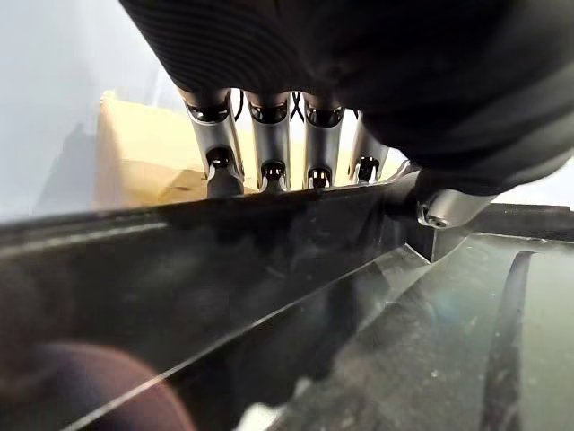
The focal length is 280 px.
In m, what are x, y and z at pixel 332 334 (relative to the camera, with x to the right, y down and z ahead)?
(0.015, 0.039, 0.106)

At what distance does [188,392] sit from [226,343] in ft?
0.062

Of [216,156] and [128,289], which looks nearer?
[128,289]

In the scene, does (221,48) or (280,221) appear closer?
(221,48)

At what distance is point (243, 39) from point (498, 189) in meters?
0.087

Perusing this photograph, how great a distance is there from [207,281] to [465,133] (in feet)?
0.244

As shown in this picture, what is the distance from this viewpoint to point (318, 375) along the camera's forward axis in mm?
91

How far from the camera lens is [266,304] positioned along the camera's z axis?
0.338 ft

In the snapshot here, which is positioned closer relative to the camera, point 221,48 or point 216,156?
point 221,48

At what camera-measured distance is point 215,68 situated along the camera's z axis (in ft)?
0.257

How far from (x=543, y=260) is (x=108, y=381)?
8.34 inches

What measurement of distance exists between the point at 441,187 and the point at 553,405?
0.246ft

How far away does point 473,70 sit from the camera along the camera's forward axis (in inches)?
1.86

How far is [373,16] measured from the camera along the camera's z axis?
0.153 feet

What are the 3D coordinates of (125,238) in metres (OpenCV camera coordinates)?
(-0.039, 0.002, 0.065)

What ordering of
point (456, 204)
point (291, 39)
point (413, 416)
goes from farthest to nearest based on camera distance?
1. point (456, 204)
2. point (413, 416)
3. point (291, 39)

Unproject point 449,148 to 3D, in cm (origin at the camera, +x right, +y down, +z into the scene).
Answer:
(3.6, -1.9, 6.6)

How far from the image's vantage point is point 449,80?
0.050 meters

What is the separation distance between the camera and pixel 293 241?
106 mm

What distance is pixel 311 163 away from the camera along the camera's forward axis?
148mm

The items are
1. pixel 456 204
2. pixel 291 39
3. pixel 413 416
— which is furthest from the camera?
pixel 456 204

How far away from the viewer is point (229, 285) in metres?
0.089

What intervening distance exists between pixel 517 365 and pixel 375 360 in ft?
0.161
